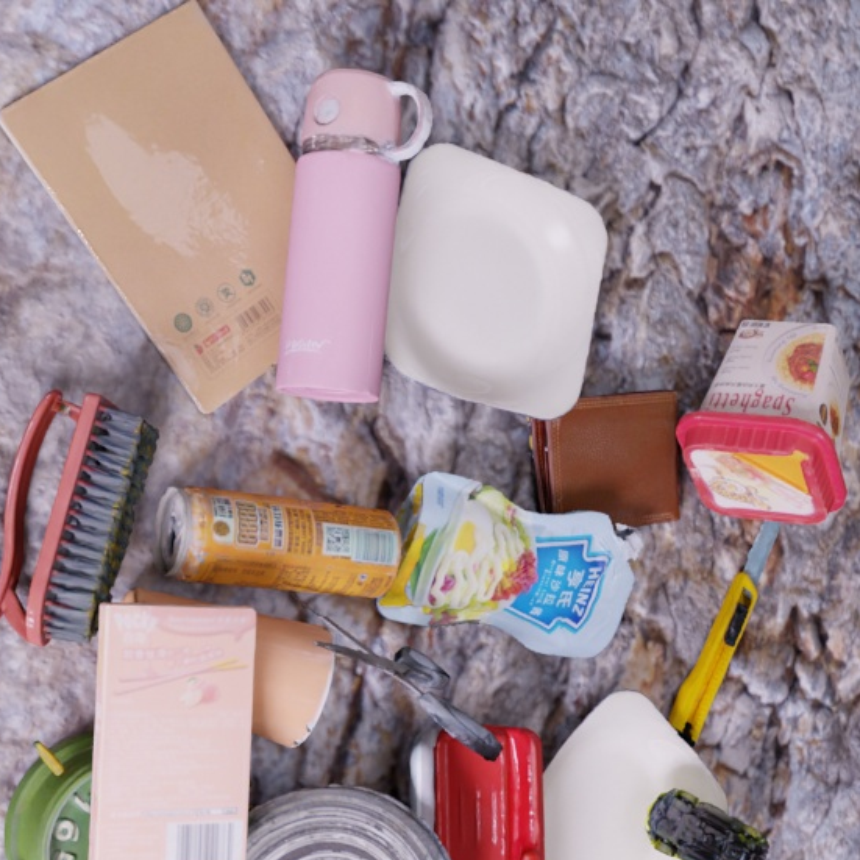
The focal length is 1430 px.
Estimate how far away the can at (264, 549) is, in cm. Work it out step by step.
Opposite edges: (155, 529), (400, 554)
Physical size across the line of sight ≈ 15.3 cm
Size in pixels = √((400 − 155)² + (554 − 529)²) = 246 px
Distance = focal length × physical size ÷ size in pixels = 1430 × 15.3 ÷ 246 = 88.9 cm
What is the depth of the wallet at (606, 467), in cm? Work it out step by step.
Opposite edges: (533, 458), (678, 458)
Physical size across the line of sight ≈ 10.5 cm
Size in pixels = 678 − 533 = 145 px
Distance = focal length × physical size ÷ size in pixels = 1430 × 10.5 ÷ 145 = 103.6 cm
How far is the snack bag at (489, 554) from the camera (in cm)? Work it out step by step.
Opposite edges: (401, 522), (634, 583)
Physical size across the line of sight ≈ 16.6 cm
Size in pixels = √((634 − 401)² + (583 − 522)²) = 241 px
Distance = focal length × physical size ÷ size in pixels = 1430 × 16.6 ÷ 241 = 98.5 cm
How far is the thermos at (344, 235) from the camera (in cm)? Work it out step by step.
Opposite edges: (374, 75), (310, 400)
Physical size across the line of sight ≈ 20.5 cm
Size in pixels = √((374 − 310)² + (400 − 75)²) = 331 px
Distance = focal length × physical size ÷ size in pixels = 1430 × 20.5 ÷ 331 = 88.6 cm
